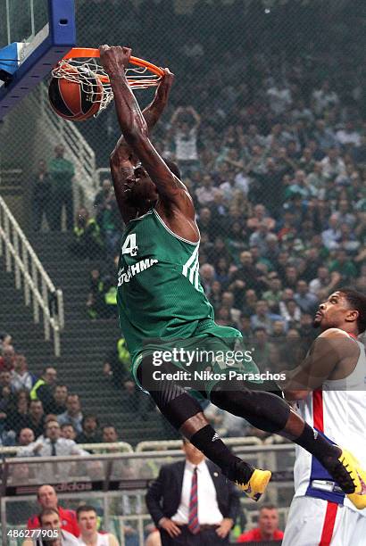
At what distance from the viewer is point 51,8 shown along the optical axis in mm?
5449

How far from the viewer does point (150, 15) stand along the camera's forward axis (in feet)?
39.1

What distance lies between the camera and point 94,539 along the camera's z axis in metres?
9.11

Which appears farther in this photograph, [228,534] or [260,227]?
[260,227]

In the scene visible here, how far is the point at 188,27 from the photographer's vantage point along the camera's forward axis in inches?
477

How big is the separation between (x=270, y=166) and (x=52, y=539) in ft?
16.7

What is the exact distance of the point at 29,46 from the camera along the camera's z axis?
5.81 m

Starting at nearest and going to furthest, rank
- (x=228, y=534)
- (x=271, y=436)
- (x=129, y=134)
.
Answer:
1. (x=129, y=134)
2. (x=228, y=534)
3. (x=271, y=436)

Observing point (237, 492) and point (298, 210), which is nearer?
point (237, 492)

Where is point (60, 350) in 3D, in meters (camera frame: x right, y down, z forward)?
(-1.15, 0.72, 10.94)

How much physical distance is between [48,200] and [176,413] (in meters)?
5.83

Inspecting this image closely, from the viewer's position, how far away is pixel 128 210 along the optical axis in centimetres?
645

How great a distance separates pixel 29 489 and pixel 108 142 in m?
3.81

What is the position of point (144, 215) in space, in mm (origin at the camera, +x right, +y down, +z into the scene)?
(-208, -309, 6266)

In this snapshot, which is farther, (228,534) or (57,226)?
(57,226)

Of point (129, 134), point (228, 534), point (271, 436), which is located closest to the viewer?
point (129, 134)

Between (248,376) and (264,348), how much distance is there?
534 cm

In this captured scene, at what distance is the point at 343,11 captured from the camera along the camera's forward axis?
12.6 m

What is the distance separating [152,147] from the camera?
5.96 meters

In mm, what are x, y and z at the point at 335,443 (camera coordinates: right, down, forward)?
(783, 879, 6000)

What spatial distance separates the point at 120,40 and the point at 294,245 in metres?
2.75

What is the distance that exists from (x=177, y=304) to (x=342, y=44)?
23.7 ft

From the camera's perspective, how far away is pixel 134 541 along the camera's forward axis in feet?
31.7
